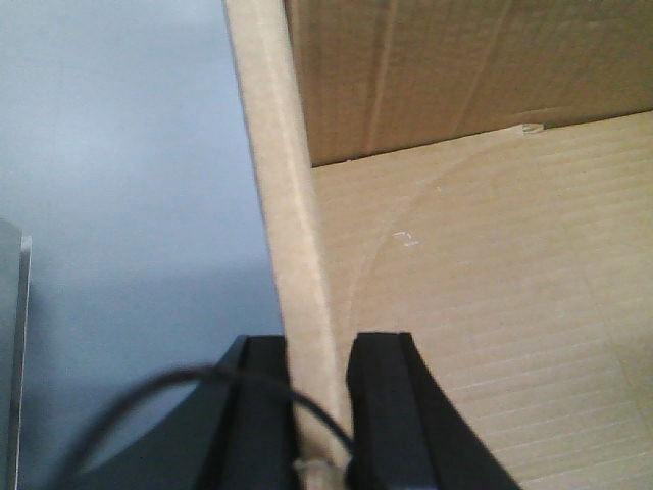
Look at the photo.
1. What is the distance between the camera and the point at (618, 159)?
13.1 in
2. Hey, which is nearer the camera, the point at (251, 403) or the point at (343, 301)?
the point at (251, 403)
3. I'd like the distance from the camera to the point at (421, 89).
11.0 in
